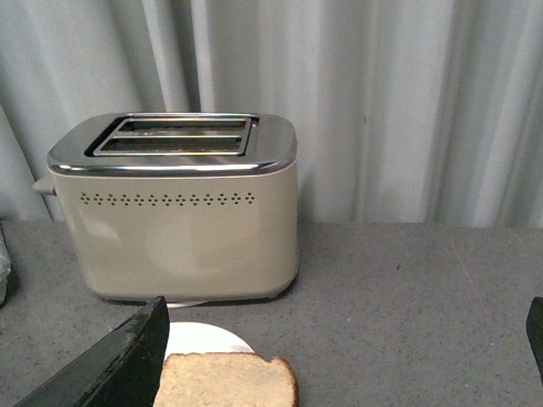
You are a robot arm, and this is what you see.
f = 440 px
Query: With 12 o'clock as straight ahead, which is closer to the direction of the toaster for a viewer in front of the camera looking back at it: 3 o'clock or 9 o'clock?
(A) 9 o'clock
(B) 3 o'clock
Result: (B) 3 o'clock
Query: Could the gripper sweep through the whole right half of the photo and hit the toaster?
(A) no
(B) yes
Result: (A) no
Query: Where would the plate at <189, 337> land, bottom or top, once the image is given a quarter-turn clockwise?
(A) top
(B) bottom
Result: (A) top
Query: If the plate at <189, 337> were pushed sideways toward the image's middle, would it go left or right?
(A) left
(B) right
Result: (B) right
